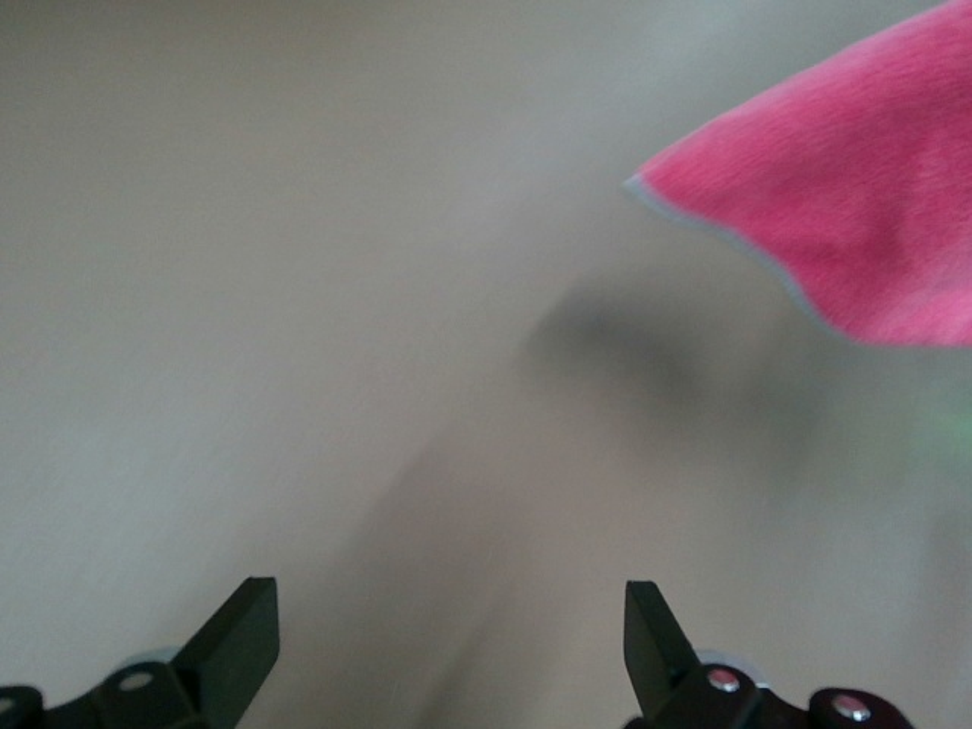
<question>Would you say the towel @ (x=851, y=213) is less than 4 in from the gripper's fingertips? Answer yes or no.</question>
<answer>No.</answer>
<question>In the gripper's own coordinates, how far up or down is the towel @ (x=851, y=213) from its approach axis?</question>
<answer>Up 4.8 in.</answer>
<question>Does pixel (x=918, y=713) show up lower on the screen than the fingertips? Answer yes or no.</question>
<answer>Yes.</answer>
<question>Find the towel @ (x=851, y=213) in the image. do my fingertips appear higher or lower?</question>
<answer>Lower.</answer>
